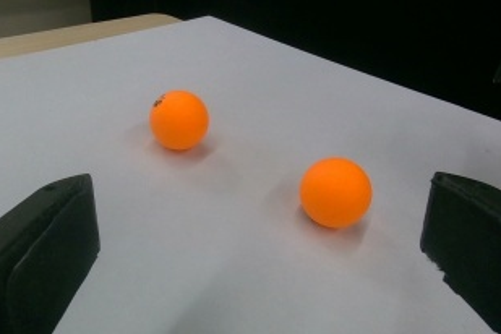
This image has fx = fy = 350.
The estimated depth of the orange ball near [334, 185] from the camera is 0.187 metres.
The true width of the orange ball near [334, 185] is 0.037 metres.
